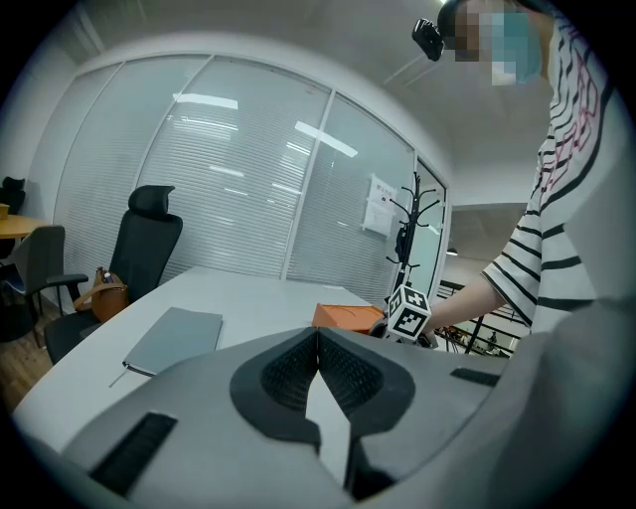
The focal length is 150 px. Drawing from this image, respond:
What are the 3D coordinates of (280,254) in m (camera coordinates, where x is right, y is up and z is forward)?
(-0.235, -0.003, 0.967)

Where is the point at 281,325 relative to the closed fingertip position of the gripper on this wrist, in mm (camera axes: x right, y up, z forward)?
(-114, -163, 316)

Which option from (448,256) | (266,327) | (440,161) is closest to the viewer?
(266,327)

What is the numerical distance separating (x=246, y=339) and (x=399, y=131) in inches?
82.90

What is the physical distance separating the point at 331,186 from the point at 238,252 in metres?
0.789

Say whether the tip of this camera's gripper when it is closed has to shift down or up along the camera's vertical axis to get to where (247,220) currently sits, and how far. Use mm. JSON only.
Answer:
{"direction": "up", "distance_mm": 265}

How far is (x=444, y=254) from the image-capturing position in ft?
6.206

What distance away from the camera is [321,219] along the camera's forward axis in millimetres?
1055

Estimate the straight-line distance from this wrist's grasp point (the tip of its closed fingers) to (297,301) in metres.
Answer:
0.578

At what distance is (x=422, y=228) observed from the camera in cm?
168.1

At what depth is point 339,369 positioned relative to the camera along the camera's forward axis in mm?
82

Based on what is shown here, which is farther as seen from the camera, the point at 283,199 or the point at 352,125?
the point at 352,125

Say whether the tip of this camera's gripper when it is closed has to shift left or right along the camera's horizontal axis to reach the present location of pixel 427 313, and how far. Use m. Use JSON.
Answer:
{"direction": "right", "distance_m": 0.204}

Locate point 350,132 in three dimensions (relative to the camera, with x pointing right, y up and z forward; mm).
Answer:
(288, 1043, 1059)

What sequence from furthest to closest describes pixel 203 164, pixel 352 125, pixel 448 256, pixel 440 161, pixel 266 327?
pixel 448 256
pixel 440 161
pixel 352 125
pixel 203 164
pixel 266 327

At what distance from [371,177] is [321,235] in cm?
70.1

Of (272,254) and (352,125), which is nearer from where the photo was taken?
(272,254)

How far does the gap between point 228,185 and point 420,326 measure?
3.531 feet

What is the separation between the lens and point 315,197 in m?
1.020

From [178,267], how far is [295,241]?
0.774 metres

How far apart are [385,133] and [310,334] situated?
183.4 centimetres

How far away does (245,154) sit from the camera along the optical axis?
796 mm

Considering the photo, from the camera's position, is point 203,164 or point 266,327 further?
point 203,164

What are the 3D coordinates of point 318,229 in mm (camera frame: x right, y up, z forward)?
(14, 182, 1057)

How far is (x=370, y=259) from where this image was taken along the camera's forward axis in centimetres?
126.9

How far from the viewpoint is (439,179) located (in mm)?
1707

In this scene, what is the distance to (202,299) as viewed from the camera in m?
0.427
